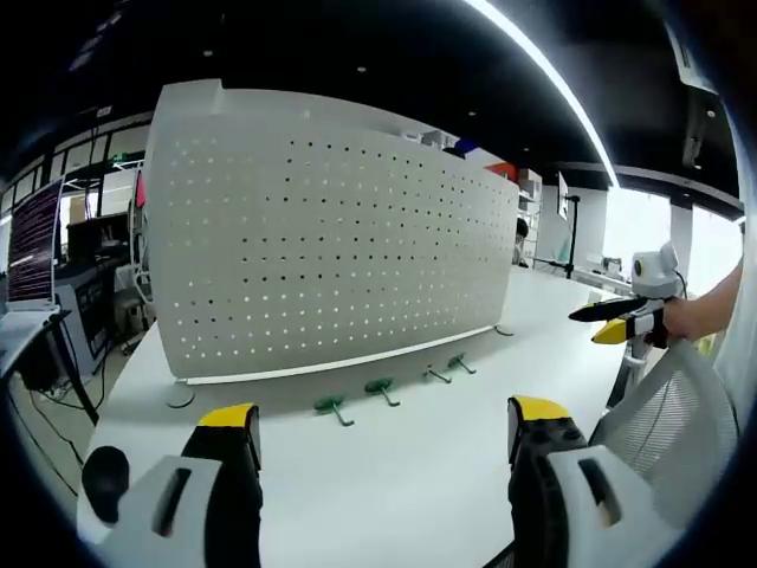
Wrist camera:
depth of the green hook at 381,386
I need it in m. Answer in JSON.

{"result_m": 0.343}

